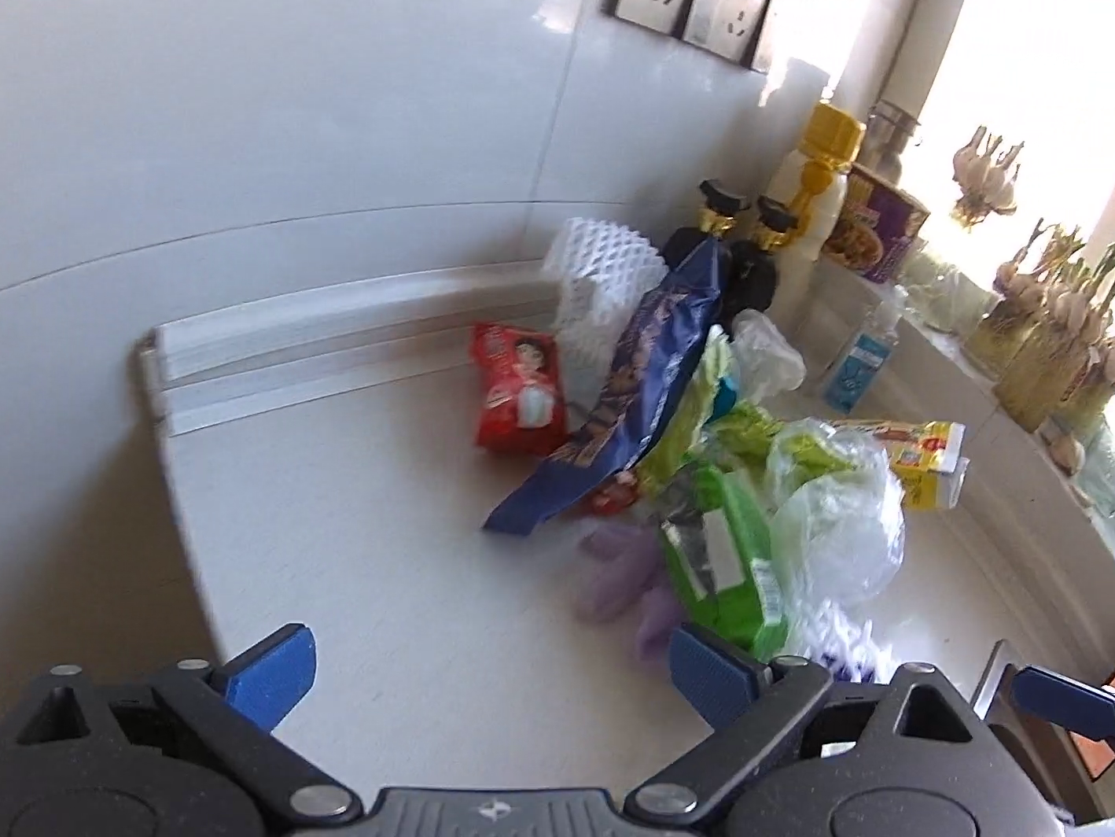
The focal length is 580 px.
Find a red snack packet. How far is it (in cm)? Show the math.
Location: (525, 411)
Opposite edges: (484, 391), (560, 386)
Apparent size = sqrt((560 - 484)^2 + (391 - 386)^2) = 76 px
Real size ≈ 4.6 cm
Depth = focal length * real size / apparent size = 580 * 4.6 / 76 = 35.1 cm
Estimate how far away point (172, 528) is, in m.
0.373
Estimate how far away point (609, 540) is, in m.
0.311
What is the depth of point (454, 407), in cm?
36.3
